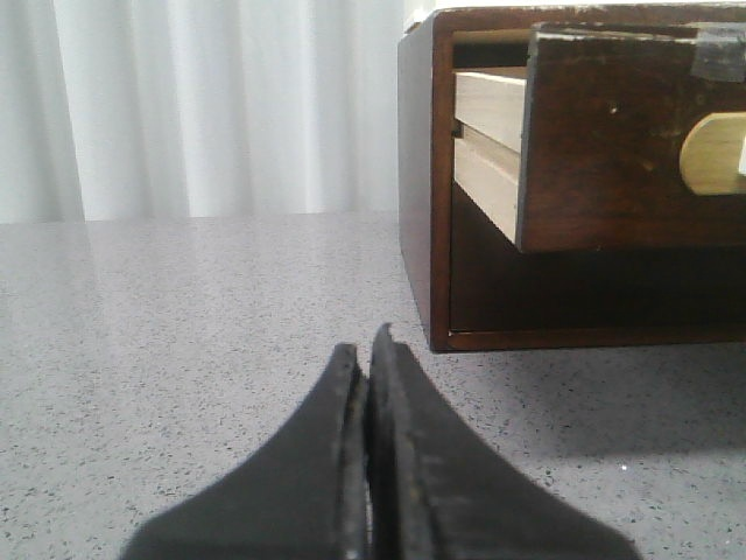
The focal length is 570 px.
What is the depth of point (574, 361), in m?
0.362
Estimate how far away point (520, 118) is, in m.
0.216
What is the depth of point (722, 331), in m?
0.377
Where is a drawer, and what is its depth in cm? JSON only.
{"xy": [602, 145], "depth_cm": 20.1}
